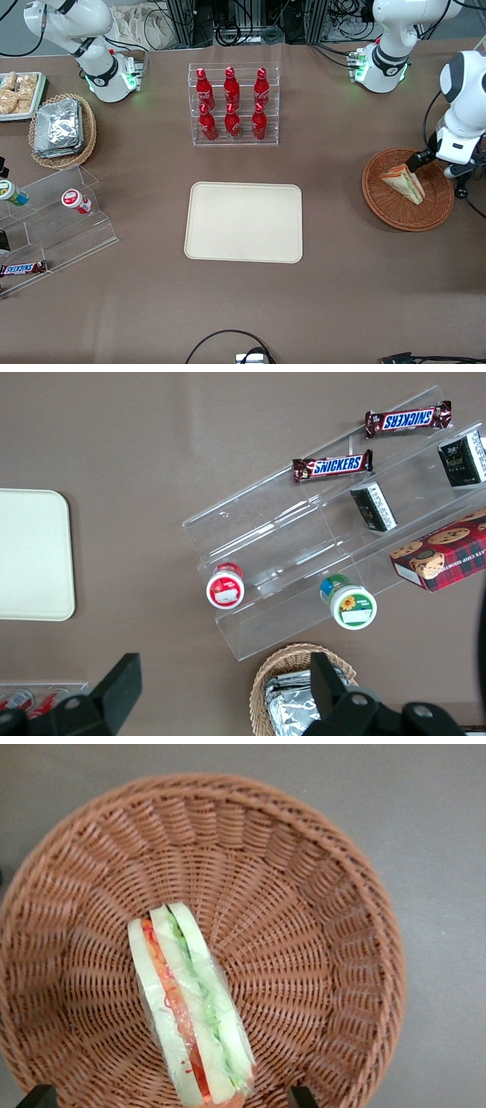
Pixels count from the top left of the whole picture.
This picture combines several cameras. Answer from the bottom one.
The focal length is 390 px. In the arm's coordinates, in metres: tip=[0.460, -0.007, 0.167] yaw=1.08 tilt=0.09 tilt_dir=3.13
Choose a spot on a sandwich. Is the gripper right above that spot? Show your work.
Sandwich: pixel (190, 1013)
Where the gripper would land: (186, 1053)
Error right in the picture ≈ 0.000 m
Error up in the picture ≈ 0.019 m
Picture right, in the arm's axes = (cos(yaw), sin(yaw)) = (cos(1.08), sin(1.08)) = (0.471, 0.882)
Picture up, in the arm's axes = (-sin(yaw), cos(yaw)) = (-0.882, 0.471)
Move = error right × picture right + error up × picture up = 0.000 × (0.471, 0.882) + 0.019 × (-0.882, 0.471) = (-0.017, 0.009) m
Goal = tip + move = (0.460, -0.007) + (-0.017, 0.009) = (0.443, 0.002) m
Length of the move = √((-0.017)² + 0.009²) = 0.019 m
Lined up (within 0.02 m)? 0.019 < 0.02, so yes
